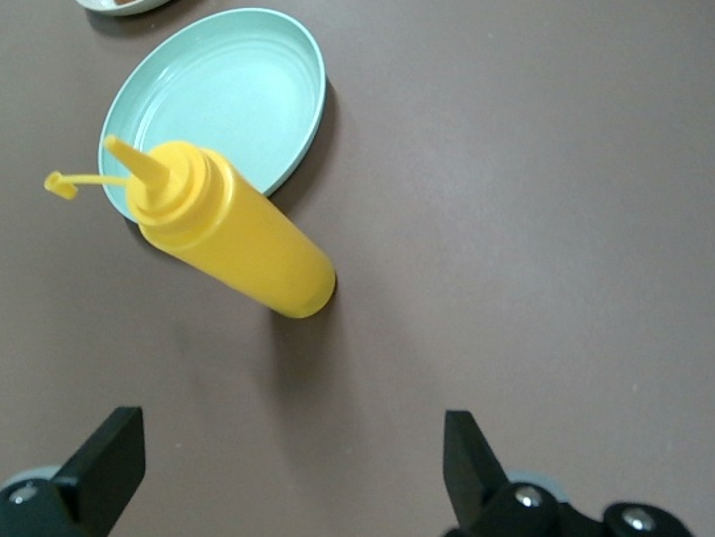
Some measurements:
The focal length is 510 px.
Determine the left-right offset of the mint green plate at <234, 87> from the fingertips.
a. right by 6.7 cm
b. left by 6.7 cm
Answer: b. left by 6.7 cm
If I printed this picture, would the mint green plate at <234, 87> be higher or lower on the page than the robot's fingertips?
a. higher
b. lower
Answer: a. higher
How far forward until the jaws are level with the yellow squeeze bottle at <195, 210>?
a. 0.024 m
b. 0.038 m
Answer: b. 0.038 m
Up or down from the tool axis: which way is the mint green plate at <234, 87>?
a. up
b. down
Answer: a. up
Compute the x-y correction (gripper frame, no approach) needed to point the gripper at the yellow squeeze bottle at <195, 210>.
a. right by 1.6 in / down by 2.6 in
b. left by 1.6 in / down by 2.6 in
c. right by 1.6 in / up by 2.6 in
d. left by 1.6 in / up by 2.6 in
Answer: d. left by 1.6 in / up by 2.6 in
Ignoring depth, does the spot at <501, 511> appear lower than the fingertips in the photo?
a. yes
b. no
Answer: a. yes
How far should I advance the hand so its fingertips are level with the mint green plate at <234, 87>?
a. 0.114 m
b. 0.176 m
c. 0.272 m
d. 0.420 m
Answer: c. 0.272 m
